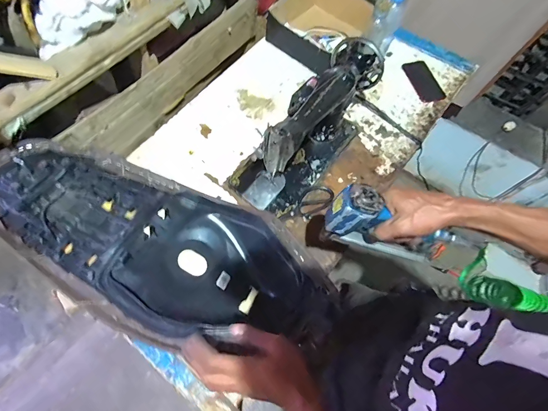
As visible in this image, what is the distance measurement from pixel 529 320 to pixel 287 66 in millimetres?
862

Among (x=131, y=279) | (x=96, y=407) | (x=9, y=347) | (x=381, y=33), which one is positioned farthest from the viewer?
(x=9, y=347)

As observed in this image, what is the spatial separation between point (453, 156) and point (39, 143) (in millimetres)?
1586

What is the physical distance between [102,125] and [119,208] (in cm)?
32.3

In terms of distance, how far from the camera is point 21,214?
1.960 feet

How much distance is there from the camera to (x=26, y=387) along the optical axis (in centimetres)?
114.6

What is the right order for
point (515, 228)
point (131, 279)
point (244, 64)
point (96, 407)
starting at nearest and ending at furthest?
point (515, 228)
point (131, 279)
point (244, 64)
point (96, 407)

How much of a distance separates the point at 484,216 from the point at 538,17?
1.574 metres

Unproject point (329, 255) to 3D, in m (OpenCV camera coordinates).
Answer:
(0.122, 0.114, 0.724)

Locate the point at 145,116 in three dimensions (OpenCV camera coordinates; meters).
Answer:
(-0.417, -0.287, 0.967)

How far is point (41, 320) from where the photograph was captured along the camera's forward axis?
1.306 meters

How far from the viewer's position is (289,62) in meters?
0.952

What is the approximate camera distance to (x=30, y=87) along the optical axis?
2.135 feet

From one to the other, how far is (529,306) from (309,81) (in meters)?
0.682

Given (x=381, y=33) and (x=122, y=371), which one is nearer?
(x=381, y=33)

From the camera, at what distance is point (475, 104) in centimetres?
136.8

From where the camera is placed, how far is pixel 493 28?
1582mm

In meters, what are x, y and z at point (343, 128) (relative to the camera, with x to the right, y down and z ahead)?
(0.185, -0.210, 0.880)

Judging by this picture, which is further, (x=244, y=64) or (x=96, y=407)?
(x=96, y=407)

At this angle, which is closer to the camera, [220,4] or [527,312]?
[527,312]

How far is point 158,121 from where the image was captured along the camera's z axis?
1024 mm

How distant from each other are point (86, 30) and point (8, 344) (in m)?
1.380

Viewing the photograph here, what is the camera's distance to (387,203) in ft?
1.554
